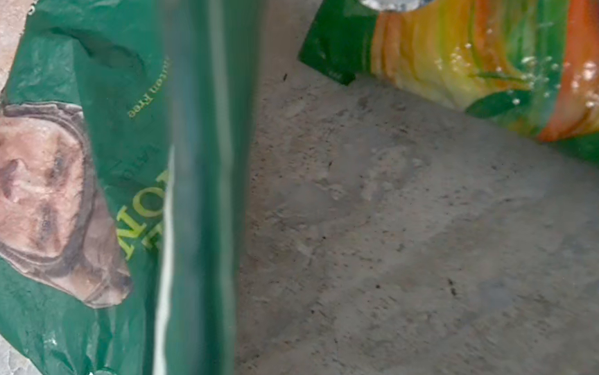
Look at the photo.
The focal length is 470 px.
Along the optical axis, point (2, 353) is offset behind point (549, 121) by 92 millimeters.
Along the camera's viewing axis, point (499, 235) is 155 millimeters out.
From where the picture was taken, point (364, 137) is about 167 millimeters away.
